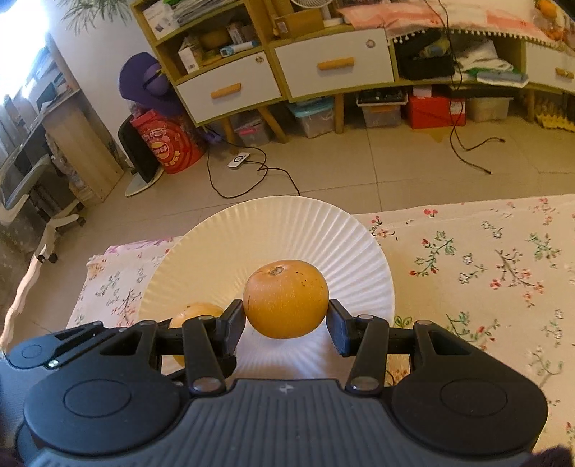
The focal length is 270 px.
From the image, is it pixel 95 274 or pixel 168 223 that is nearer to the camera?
pixel 95 274

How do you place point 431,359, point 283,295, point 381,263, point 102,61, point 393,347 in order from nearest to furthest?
1. point 431,359
2. point 393,347
3. point 283,295
4. point 381,263
5. point 102,61

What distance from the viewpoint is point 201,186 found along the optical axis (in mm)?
1036

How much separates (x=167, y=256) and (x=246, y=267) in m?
0.081

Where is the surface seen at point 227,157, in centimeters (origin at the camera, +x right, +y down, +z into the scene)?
(-25.0, -37.4, 109.8)

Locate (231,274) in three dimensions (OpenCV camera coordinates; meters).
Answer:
(-0.050, 0.029, 0.244)

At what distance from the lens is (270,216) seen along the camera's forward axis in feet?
0.809

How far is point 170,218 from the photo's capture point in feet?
3.207

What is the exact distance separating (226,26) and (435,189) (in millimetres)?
946

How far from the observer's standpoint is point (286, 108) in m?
0.990

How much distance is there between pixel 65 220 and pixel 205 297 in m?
1.754

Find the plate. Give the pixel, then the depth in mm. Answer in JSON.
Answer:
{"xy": [266, 234], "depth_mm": 246}

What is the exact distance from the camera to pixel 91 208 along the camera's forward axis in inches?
56.31

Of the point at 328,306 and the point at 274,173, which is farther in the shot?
the point at 274,173

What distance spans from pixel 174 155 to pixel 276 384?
4.187ft

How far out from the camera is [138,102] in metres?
0.880

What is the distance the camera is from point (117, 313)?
27.2 cm

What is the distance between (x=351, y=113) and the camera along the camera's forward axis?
0.996 m
